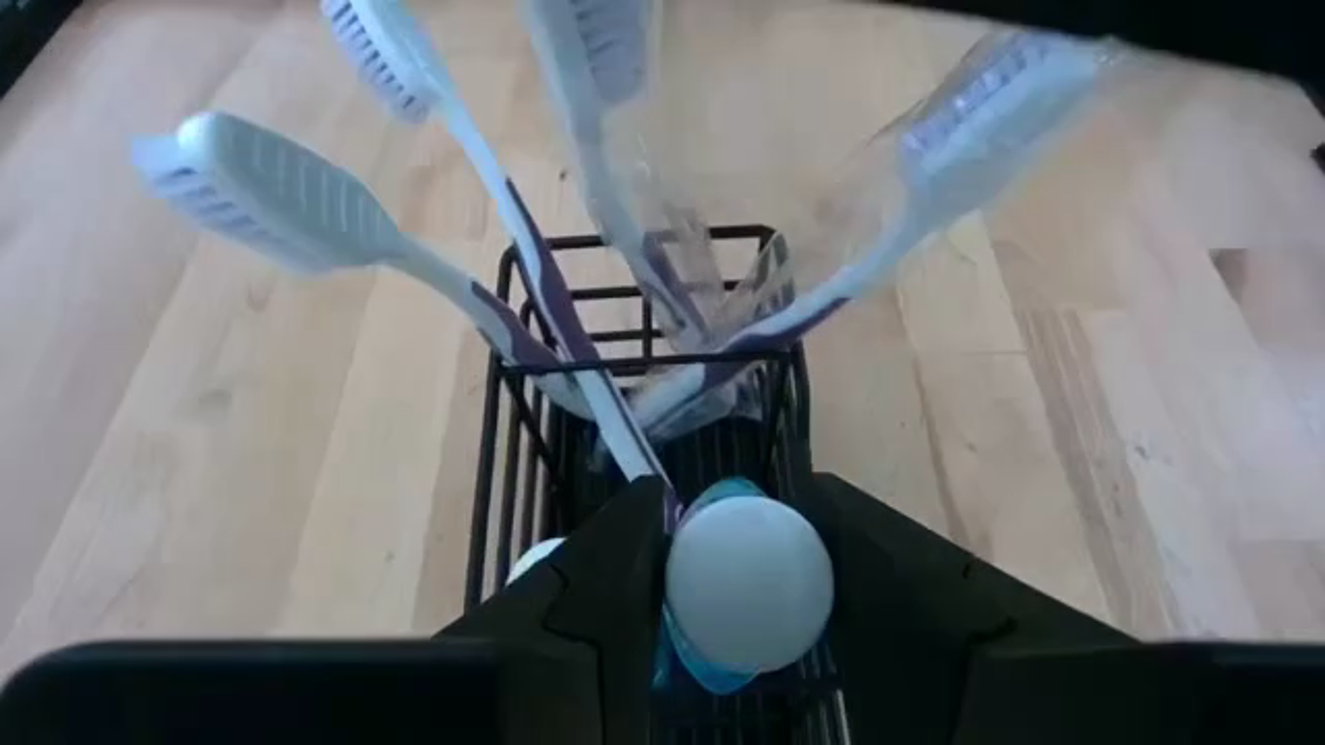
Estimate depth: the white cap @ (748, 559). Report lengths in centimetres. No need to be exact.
9
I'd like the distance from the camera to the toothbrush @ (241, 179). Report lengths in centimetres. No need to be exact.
8
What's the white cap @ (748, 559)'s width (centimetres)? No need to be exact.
2
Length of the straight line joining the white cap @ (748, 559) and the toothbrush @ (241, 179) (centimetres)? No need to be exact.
8
